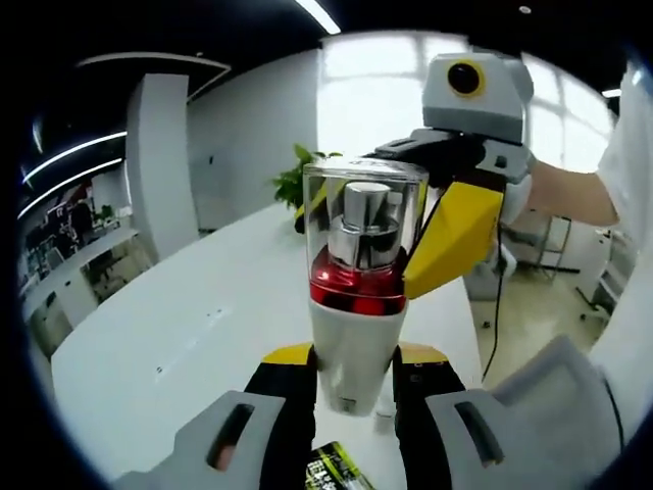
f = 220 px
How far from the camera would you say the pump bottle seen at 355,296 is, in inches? 2.8
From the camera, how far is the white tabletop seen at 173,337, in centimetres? 35.8
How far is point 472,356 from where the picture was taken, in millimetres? 326
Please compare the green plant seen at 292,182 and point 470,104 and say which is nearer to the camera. point 470,104
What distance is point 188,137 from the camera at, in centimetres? 233.3
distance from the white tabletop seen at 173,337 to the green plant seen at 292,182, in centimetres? 74.0
